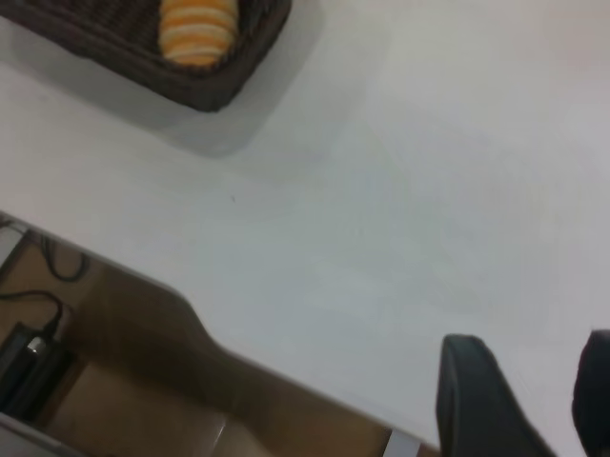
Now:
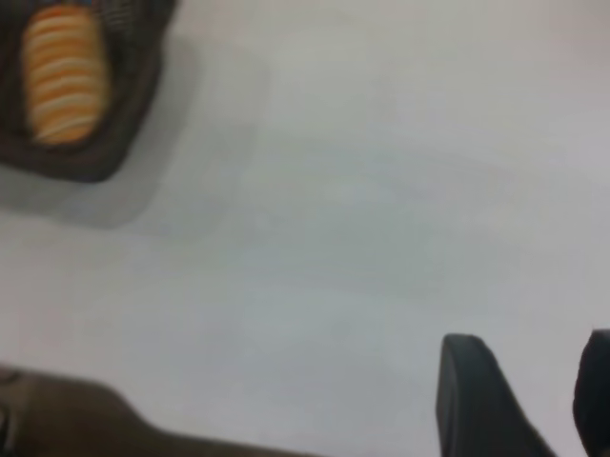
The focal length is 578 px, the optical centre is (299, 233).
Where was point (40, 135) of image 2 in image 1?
[168, 55]
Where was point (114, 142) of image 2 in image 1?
[234, 76]
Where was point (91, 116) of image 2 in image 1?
[218, 48]
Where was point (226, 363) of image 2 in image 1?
[290, 302]
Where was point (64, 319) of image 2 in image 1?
[154, 228]
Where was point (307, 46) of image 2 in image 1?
[431, 22]
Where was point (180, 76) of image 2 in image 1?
[303, 28]
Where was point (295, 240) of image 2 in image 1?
[378, 206]
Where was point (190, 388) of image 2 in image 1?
[253, 317]
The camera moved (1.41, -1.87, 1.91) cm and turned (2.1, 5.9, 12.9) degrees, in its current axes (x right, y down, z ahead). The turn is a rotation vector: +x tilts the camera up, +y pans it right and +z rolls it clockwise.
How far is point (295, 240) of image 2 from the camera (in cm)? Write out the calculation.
Match in image 1: (378, 206)
Lens distortion: small
Without the rotation = (378, 206) rotated by (-2.1, -5.9, -12.9) degrees = (313, 217)
Parallax in y = 217 − 240 = -23 px
Pixels from centre = 217 − 233 = -16 px
Depth = (focal length × move down − pixels from centre × move ahead) / parallax = (578 × (-1.87) − (-16) × 1.91) / (-23) = (-1080.86 − (-30.56)) / (-23) = -1050.3 / (-23) = 45.7 cm
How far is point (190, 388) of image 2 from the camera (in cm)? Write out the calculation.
Match in image 1: (253, 317)
Lens distortion: small
Without the rotation = (253, 317) rotated by (-2.1, -5.9, -12.9) degrees = (215, 355)
Parallax in y = 355 − 388 = -33 px
Pixels from centre = 355 − 233 = 122 px
Depth = (focal length × move down − pixels from centre × move ahead) / parallax = (578 × (-1.87) − 122 × 1.91) / (-33) = (-1080.86 − 233.02) / (-33) = -1313.88 / (-33) = 39.8 cm
